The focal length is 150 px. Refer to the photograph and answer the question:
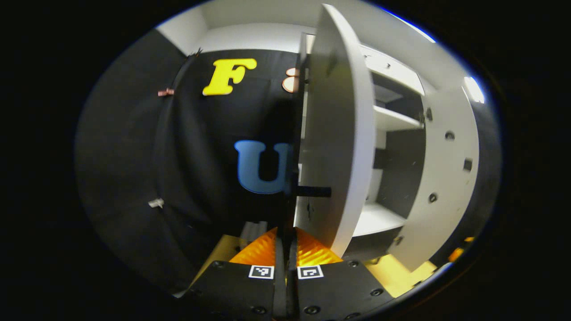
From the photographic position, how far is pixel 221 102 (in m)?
0.49

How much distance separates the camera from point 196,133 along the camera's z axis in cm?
48.9

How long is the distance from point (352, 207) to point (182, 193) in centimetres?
65.7

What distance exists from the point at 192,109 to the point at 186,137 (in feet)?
0.45

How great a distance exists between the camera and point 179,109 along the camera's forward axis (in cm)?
47.0

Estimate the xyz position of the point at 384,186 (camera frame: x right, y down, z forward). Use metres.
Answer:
(0.461, 0.124, 0.538)

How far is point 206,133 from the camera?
1.618 feet

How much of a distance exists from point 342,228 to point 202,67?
827mm

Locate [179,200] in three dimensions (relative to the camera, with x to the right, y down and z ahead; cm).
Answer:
(-48.1, 19.8, 50.1)

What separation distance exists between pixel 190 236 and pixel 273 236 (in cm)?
71.6

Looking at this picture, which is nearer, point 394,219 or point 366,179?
point 366,179

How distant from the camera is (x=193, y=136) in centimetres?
48.9

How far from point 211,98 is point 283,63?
1.175 ft

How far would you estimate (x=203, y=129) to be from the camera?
491 millimetres

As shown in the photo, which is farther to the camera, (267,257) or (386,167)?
(386,167)

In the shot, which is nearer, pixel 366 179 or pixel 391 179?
pixel 366 179

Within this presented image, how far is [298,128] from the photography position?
121 mm

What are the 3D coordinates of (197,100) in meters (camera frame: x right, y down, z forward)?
(-0.376, -0.304, 0.476)

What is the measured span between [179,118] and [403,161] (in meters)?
1.00

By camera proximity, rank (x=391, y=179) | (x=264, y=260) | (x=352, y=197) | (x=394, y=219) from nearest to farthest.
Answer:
(x=264, y=260), (x=352, y=197), (x=394, y=219), (x=391, y=179)

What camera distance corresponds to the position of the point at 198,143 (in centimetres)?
49.4

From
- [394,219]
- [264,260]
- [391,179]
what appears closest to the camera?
[264,260]

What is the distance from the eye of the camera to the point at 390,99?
50.0 cm
